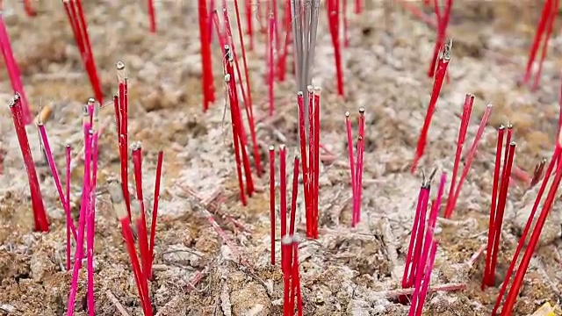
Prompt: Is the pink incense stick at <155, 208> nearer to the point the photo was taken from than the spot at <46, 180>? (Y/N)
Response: Y.

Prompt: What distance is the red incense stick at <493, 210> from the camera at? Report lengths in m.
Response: 0.560 meters.

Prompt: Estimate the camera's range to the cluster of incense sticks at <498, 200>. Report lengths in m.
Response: 0.580 meters.

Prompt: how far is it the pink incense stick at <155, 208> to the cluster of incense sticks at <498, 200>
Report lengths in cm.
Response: 19.2 centimeters.

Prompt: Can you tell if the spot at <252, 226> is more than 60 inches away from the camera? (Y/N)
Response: N.

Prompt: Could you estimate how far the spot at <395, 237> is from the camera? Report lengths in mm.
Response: 632 millimeters.

